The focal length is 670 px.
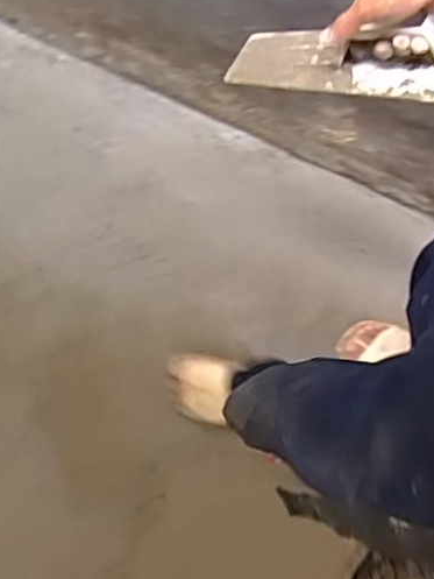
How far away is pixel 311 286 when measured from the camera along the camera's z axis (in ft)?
4.618

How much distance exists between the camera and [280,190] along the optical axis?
4.659ft

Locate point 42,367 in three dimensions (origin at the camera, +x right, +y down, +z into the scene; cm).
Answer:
(-34.9, 15.3, 136.4)

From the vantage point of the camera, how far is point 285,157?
1420 mm

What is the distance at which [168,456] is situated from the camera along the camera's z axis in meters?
1.357

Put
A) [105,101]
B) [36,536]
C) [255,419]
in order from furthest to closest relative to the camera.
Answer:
[105,101]
[36,536]
[255,419]

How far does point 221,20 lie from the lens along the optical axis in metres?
1.000

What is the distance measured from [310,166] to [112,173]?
43.2 centimetres

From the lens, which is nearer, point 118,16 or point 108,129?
point 118,16

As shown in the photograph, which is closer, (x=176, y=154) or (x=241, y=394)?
(x=241, y=394)

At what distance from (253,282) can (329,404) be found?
0.749 m

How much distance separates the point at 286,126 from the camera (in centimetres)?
129.0

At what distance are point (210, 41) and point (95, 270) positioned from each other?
1.816 ft

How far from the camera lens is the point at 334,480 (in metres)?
0.628

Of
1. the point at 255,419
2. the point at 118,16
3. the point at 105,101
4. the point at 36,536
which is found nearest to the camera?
the point at 255,419

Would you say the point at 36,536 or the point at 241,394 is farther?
the point at 36,536

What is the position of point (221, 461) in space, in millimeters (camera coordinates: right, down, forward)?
(9, 334, 1361)

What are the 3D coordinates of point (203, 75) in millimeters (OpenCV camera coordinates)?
(-27, -407, 1235)

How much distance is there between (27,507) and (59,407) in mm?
194

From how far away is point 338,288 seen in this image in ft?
4.609

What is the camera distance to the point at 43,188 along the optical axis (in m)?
1.445

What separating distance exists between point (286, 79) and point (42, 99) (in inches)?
34.73

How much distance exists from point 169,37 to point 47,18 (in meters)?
0.342
